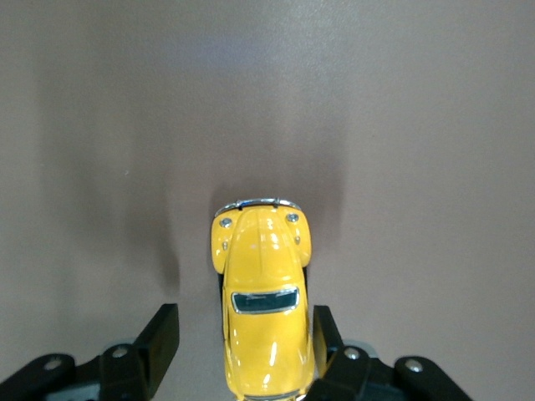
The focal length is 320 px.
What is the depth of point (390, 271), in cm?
17.1
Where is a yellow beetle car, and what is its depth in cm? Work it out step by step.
Pixel: (261, 236)
Edge pixels: (222, 300), (307, 298)
Size in the image = √((307 - 222)² + (300 - 298)²) = 85 px
Physical size ≈ 3.7 cm
Distance from the camera = focal length × physical size / size in the image = 320 × 3.7 / 85 = 13.9 cm
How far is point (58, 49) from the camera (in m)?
0.139
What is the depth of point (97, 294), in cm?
16.0
